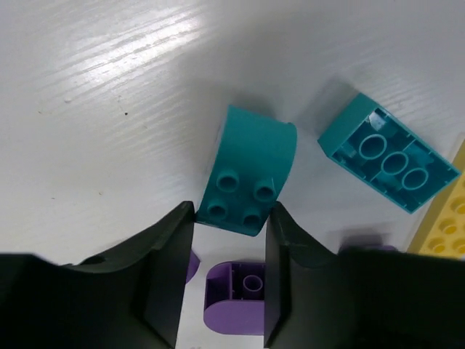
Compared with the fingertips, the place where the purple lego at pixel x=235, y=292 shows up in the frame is lower.
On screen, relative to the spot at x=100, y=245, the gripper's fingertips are higher.
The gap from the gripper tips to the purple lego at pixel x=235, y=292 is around 0.069 m.
